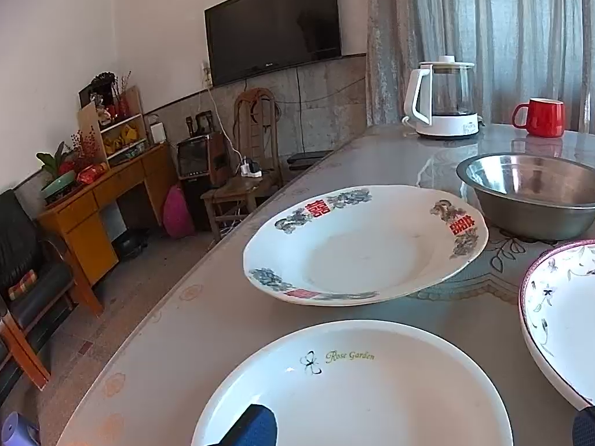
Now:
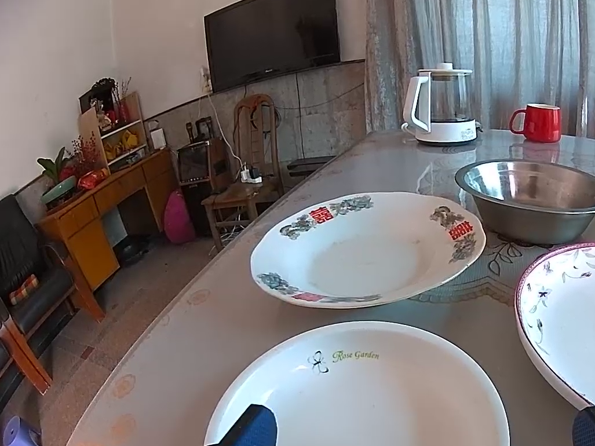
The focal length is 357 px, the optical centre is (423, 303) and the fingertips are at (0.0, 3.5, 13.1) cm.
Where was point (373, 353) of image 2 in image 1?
[369, 354]
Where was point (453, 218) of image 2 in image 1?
[454, 212]
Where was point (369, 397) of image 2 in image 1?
[364, 400]
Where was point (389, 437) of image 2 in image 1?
[385, 443]
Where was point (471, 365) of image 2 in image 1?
[471, 366]
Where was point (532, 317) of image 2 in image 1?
[536, 316]
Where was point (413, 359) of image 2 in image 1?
[411, 360]
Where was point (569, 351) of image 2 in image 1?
[575, 353]
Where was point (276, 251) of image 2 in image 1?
[270, 246]
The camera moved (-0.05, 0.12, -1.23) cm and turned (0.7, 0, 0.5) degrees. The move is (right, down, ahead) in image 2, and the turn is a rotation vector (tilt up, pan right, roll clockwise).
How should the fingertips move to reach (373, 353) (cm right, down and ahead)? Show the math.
Same point in image 1: (369, 354)
Lens distortion: small
With the camera's turn undone = (369, 354) rotated by (-0.7, 0, -0.5) degrees = (369, 359)
Disparity in y = 359 - 353 = 6 px, too small to triangulate
Depth ≈ 21.4 cm
Right of the camera = (x - centre x) * depth / focal length = (373 - 423) * 21.4 / 357 = -3.0 cm
Down from the camera = (y - centre y) * depth / focal length = (353 - 303) * 21.4 / 357 = 3.0 cm
Offset = (right, down, depth) - fingertips = (-3.0, 3.0, 21.4) - (0.0, 3.5, 13.1) = (-3.0, -0.5, 8.3) cm
Between the fingers? no
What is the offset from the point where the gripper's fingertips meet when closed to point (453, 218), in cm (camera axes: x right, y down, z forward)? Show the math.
Same point in image 1: (454, 212)
Lens distortion: small
With the camera's turn undone = (454, 212) rotated by (-0.7, 0, -0.5) degrees = (453, 216)
Disparity in y = 216 - 218 = -2 px, too small to triangulate
Depth ≈ 32.3 cm
Right of the camera = (x - centre x) * depth / focal length = (453 - 423) * 32.3 / 357 = 2.7 cm
Down from the camera = (y - centre y) * depth / focal length = (218 - 303) * 32.3 / 357 = -7.7 cm
Offset = (right, down, depth) - fingertips = (2.7, -7.7, 32.3) - (0.0, 3.5, 13.1) = (2.7, -11.2, 19.2) cm
Between the fingers? no
